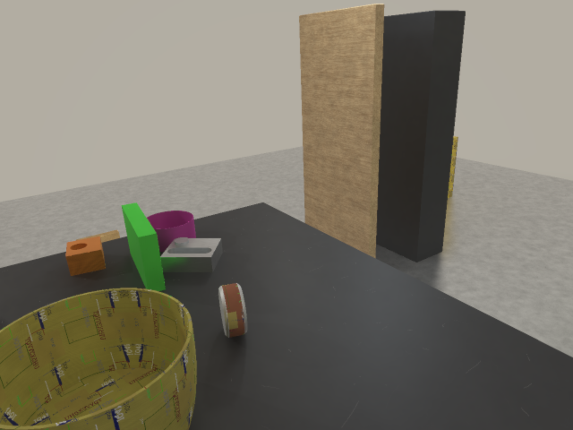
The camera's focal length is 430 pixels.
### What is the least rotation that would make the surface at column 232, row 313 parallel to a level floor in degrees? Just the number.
64

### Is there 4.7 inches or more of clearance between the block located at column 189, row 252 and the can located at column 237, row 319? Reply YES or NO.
YES

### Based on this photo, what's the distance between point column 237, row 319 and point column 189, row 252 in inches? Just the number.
13.2

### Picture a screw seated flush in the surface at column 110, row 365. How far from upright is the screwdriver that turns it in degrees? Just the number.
74

